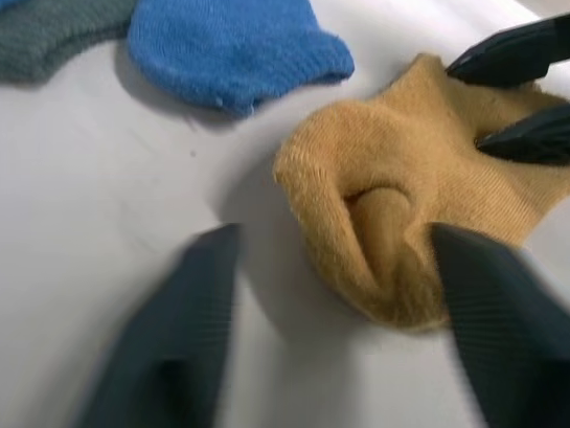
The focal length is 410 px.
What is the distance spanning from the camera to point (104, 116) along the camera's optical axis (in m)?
0.14

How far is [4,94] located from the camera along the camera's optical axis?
0.442ft

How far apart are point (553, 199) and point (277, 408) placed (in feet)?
0.47

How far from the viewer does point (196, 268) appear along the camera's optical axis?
86mm

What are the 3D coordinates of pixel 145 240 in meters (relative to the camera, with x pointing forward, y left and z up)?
(0.118, 0.039, -0.007)

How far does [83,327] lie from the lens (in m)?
0.10

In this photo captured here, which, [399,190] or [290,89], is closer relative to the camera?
[399,190]

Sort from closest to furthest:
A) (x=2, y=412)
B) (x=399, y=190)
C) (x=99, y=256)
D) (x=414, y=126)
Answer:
(x=2, y=412)
(x=99, y=256)
(x=399, y=190)
(x=414, y=126)

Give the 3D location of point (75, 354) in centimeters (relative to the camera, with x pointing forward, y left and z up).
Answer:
(9.8, 4.9, -3.3)

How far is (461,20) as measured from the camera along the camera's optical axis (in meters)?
0.27

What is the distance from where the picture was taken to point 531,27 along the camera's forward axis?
0.19 metres

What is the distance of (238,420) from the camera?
96 millimetres

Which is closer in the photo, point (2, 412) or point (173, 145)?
point (2, 412)

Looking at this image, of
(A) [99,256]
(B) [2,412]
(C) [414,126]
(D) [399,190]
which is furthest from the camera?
(C) [414,126]

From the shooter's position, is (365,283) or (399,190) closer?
(365,283)

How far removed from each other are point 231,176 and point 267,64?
0.06 meters

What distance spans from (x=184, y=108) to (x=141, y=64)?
0.02 m

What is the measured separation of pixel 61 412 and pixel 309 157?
0.277 feet

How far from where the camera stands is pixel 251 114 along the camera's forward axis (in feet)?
0.52

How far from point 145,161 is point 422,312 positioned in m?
0.10

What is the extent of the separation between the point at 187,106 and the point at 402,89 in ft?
0.31

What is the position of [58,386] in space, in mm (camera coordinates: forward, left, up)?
(94, 51, -39)

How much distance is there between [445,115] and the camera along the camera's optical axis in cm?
18.5
